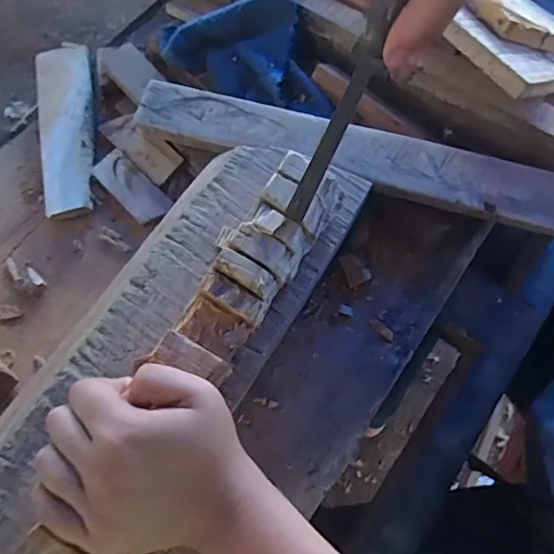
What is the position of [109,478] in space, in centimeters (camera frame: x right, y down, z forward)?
(-8.5, 10.2, 26.8)

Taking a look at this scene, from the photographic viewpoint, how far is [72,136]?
492 mm

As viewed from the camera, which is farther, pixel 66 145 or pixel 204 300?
pixel 66 145

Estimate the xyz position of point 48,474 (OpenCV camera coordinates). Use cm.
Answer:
(-11.9, 10.3, 27.7)

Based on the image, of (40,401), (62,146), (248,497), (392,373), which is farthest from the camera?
(62,146)

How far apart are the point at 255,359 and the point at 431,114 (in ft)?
0.909

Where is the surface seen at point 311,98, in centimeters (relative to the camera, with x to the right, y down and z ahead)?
(3.1, -16.0, 47.9)

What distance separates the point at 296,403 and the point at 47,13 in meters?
1.558

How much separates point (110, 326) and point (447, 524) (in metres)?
0.452

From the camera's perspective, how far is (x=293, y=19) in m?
0.495

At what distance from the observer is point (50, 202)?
1.533 ft

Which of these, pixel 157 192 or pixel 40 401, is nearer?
pixel 40 401

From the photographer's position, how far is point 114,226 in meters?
0.476

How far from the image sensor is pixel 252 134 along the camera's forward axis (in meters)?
0.457

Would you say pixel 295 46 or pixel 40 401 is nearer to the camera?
pixel 40 401

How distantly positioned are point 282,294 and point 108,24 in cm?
143.0

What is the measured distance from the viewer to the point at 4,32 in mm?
1466

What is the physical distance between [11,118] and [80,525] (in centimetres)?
134.3

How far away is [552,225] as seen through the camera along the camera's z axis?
413mm

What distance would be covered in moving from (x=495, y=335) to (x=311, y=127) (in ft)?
0.788

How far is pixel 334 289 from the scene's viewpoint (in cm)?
45.6

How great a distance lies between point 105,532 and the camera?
0.896 ft

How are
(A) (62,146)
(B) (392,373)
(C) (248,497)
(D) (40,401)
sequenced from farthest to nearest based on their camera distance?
(A) (62,146) > (B) (392,373) > (D) (40,401) > (C) (248,497)
